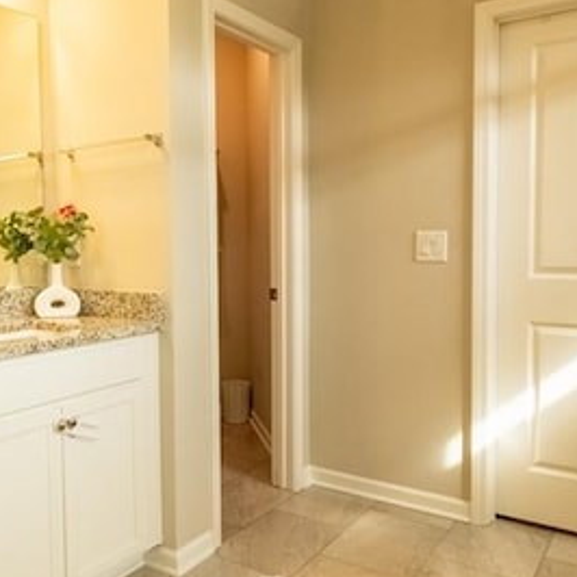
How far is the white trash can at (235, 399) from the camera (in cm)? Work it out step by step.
Opposite edges: (234, 379), (234, 424)
True span ~ 30.1 cm
Span in the image = 424 - 379 = 45 px
Focal length ~ 620 px
Depth = focal length * true span / span in the image = 620 * 30.1 / 45 = 414.7 cm
